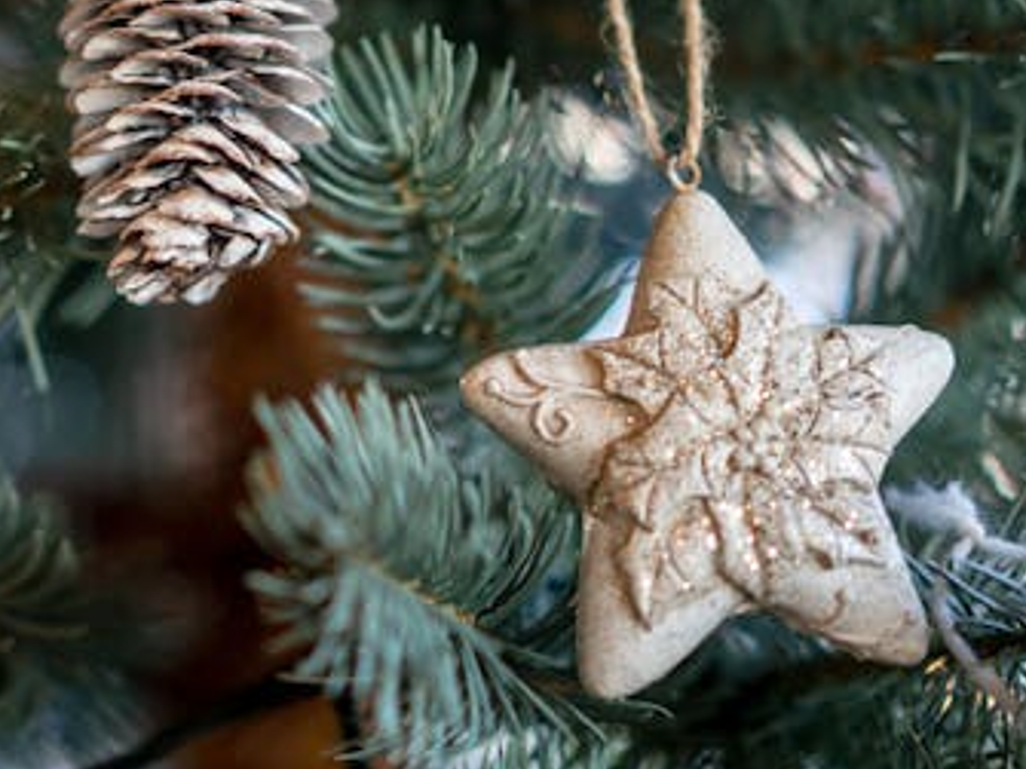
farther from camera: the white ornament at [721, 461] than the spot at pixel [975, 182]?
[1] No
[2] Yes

1

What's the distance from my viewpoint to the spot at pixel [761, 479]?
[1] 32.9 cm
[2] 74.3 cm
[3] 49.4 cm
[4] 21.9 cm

1

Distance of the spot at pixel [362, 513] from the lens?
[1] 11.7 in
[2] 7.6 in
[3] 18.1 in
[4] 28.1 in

1

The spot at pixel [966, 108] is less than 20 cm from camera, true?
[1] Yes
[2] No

2

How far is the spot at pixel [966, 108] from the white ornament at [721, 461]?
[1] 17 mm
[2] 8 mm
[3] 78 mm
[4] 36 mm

3

